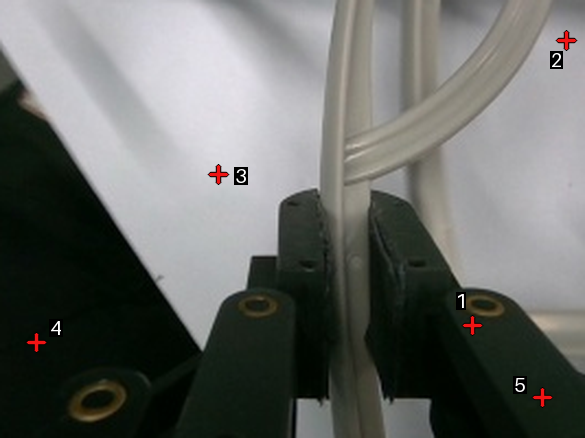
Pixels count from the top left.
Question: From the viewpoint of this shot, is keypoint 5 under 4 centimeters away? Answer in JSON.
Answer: {"estimate": false}

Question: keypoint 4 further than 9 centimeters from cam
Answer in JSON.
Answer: {"estimate": true}

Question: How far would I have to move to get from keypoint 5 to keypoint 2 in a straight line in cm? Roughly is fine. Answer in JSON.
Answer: {"estimate_cm": 12}

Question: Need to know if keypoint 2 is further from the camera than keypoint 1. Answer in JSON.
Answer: {"estimate": true}

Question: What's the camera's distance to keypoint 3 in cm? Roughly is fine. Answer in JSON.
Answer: {"estimate_cm": 14}

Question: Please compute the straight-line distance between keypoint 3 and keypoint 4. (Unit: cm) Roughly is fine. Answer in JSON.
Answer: {"estimate_cm": 10}

